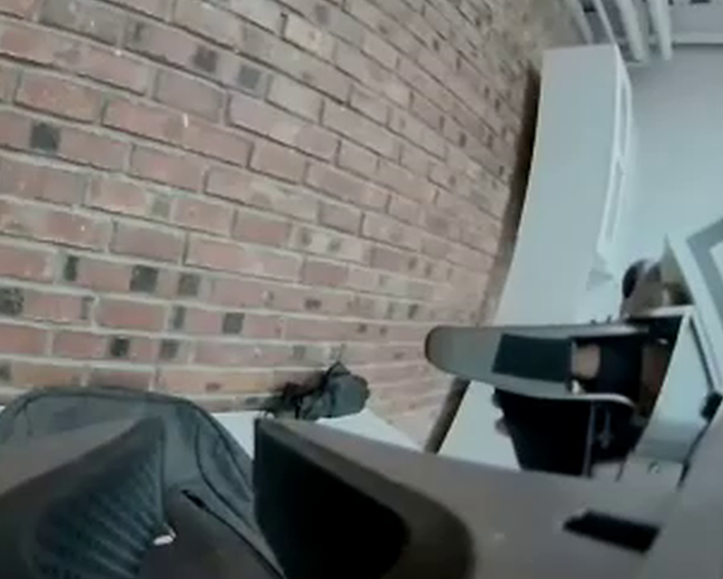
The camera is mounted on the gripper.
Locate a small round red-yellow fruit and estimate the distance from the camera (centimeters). I can't see the small round red-yellow fruit here.
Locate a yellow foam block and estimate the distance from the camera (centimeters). This photo doesn't show any yellow foam block.
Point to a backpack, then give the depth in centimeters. 99,409, 36.5 centimetres
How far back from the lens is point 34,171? 31.4 centimetres
